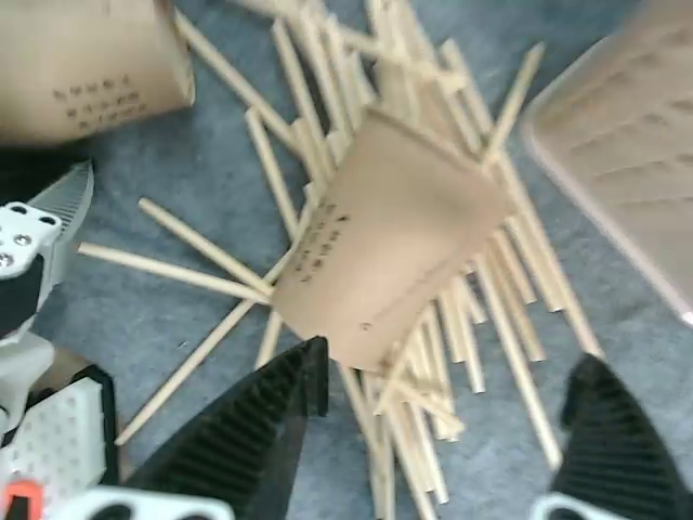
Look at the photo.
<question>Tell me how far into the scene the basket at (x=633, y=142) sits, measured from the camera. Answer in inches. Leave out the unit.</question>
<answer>6.3</answer>
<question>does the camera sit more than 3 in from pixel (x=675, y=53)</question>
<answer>Yes.</answer>
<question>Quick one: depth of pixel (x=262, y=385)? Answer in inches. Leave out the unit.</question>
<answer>4.1</answer>
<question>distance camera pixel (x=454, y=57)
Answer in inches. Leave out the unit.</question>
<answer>9.3</answer>
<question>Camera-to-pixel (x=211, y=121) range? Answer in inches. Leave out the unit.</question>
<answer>9.7</answer>
